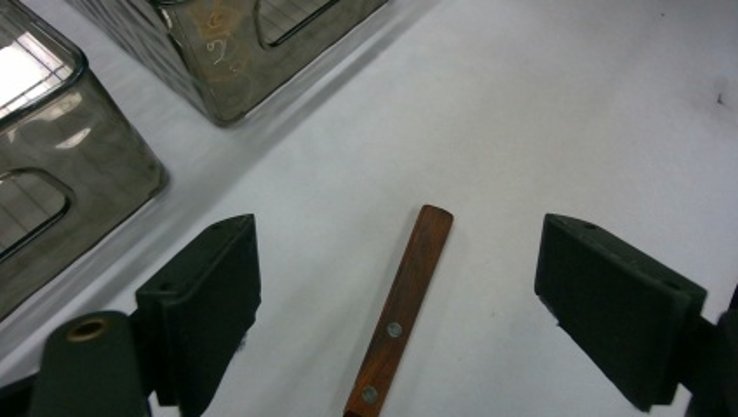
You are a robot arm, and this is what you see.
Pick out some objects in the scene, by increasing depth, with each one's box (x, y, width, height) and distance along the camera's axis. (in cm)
gray transparent plastic bin: [0, 0, 167, 320]; 13.3 cm
gray transparent plastic bin: [68, 0, 318, 125]; 16.0 cm
brown wooden handle utensil: [345, 205, 108, 212]; 17.6 cm

